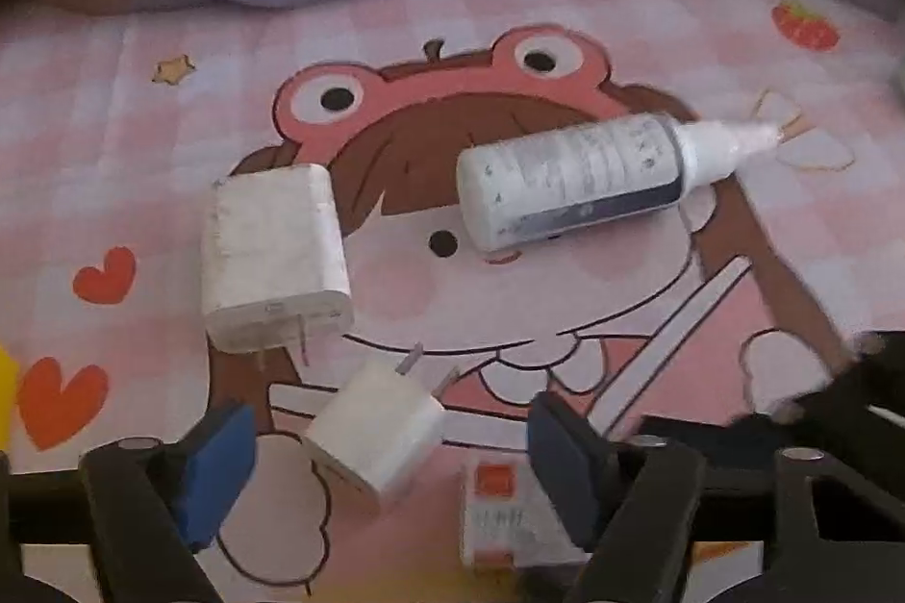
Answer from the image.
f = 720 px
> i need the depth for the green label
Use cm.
This photo doesn't show any green label.
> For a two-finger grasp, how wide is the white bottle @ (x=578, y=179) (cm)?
Probably around 3.2 cm.
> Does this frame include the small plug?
yes
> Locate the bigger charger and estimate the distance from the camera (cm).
(x=275, y=256), 20.7 cm
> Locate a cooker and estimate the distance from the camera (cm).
I can't tell, because I don't see any cooker.
